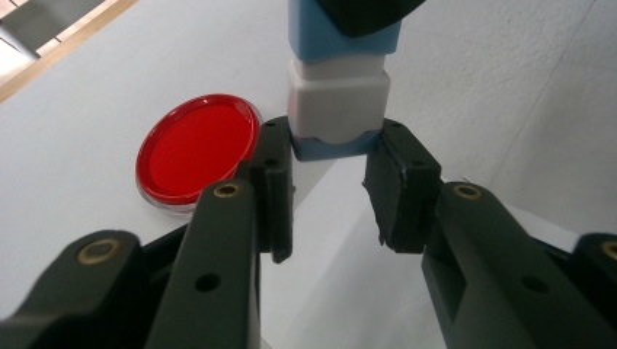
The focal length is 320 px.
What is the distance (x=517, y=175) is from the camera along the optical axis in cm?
13.8

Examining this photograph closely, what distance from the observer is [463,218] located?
6.8 centimetres

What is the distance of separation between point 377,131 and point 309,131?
2.3 centimetres

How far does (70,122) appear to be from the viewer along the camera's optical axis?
0.248 metres

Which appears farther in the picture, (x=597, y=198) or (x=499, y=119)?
(x=499, y=119)

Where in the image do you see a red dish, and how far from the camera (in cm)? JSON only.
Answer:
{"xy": [197, 154], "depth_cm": 17.7}

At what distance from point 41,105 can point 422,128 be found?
1.034 ft

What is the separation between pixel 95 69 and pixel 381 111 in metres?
0.295

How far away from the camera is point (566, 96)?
15.3 cm

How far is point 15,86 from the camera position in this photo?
0.351m

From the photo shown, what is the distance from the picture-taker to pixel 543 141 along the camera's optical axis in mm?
144

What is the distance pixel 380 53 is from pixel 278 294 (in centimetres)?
10.5

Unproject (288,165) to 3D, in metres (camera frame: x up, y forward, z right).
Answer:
(0.002, 0.085, -0.005)

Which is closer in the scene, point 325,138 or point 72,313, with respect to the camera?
point 72,313

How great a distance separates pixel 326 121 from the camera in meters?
0.098

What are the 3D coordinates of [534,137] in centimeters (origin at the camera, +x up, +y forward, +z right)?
(1.7, 14.6, 10.6)

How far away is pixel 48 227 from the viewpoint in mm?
193

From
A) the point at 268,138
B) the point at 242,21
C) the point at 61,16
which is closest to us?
the point at 268,138
